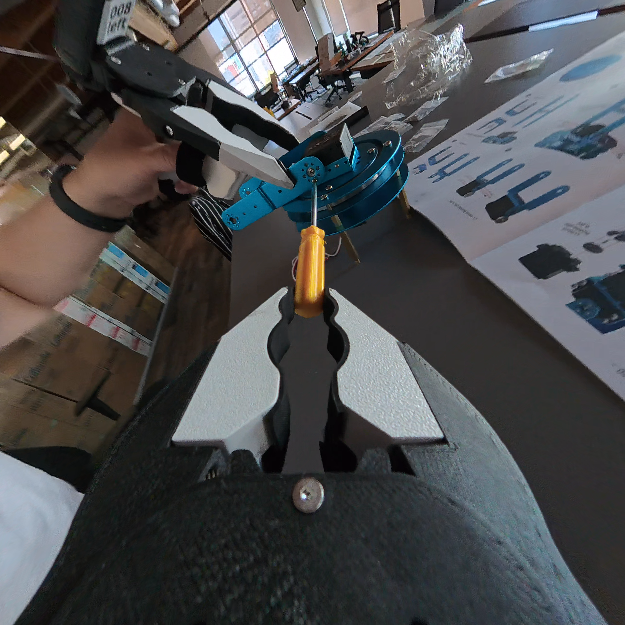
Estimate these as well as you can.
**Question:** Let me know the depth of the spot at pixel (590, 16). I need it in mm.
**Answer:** 342mm

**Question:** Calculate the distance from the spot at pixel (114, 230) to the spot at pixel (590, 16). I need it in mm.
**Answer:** 660mm

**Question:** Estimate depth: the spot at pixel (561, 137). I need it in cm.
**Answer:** 21.4cm

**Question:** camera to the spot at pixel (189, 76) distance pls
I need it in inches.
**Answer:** 8.7in

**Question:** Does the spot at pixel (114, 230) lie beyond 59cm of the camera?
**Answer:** no

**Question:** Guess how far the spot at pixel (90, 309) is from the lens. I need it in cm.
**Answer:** 253.8cm

